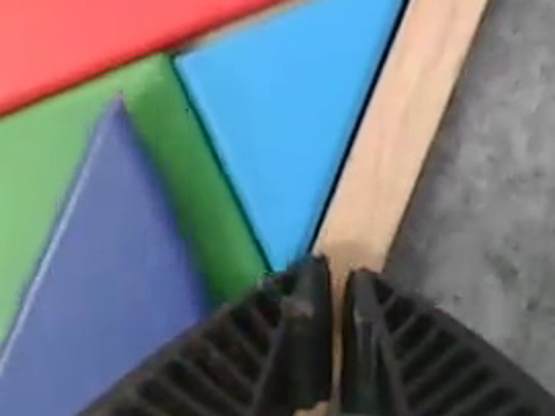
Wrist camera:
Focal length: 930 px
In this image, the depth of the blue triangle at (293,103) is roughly 124 mm.
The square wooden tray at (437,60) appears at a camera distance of 123 mm.
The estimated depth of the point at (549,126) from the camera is 134 mm.
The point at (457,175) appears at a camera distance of 135 mm.
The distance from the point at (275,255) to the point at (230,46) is 29 mm.
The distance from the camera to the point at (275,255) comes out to 126 mm.
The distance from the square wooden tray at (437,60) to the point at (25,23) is 54 mm.
